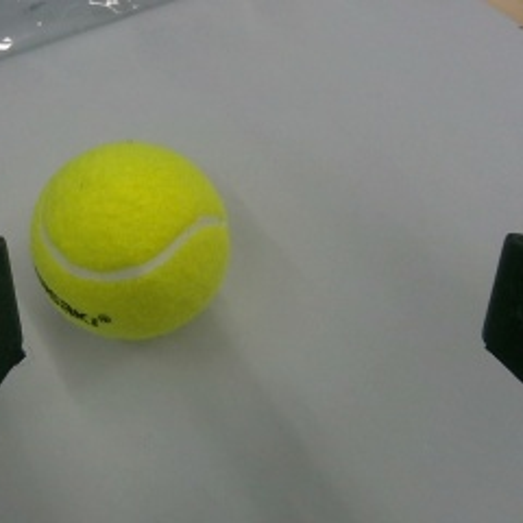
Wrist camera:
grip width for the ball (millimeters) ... 62
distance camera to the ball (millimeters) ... 133
